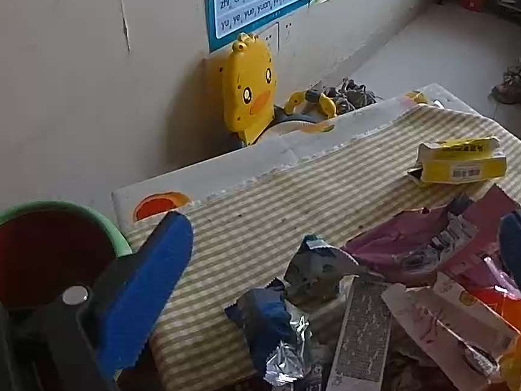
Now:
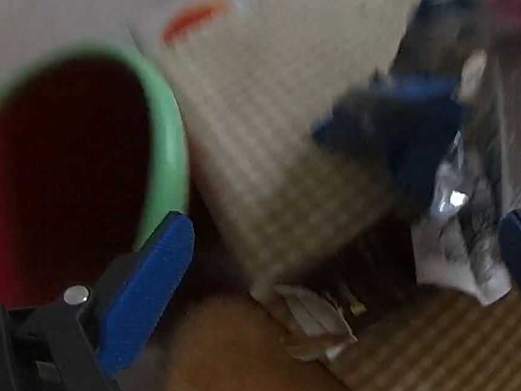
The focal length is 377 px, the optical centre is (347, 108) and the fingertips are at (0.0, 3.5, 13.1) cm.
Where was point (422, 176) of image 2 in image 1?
[262, 360]
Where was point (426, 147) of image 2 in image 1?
[266, 345]
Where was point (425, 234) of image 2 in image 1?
[274, 390]
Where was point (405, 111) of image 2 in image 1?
[258, 321]
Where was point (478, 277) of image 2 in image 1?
out of view
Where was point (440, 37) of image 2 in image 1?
[313, 266]
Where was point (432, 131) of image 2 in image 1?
[269, 337]
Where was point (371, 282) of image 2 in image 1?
out of view
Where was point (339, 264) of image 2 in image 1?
out of view
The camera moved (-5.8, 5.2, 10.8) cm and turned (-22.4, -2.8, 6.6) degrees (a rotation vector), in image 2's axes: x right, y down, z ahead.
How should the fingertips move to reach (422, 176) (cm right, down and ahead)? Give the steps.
Match in image 1: (262, 360)
Lens distortion: too large to triangulate
Depth by eye ≈ 13.7 cm
Right of the camera = (x - centre x) × depth / focal length = (422 - 347) × 13.7 / 377 = 2.7 cm
Down from the camera = (y - centre y) × depth / focal length = (176 - 108) × 13.7 / 377 = 2.5 cm
Offset = (right, down, depth) - fingertips = (2.7, 2.5, 13.7) - (0.0, 3.5, 13.1) = (2.7, -1.0, 0.6) cm
Would the fingertips close on that exact spot? maybe
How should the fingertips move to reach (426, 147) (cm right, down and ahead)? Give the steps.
Match in image 1: (266, 345)
Lens distortion: too large to triangulate
Depth by eye ≈ 13.8 cm
Right of the camera = (x - centre x) × depth / focal length = (426 - 347) × 13.8 / 377 = 2.9 cm
Down from the camera = (y - centre y) × depth / focal length = (147 - 108) × 13.8 / 377 = 1.4 cm
Offset = (right, down, depth) - fingertips = (2.9, 1.4, 13.8) - (0.0, 3.5, 13.1) = (2.9, -2.1, 0.7) cm
Would the fingertips close on that exact spot? maybe
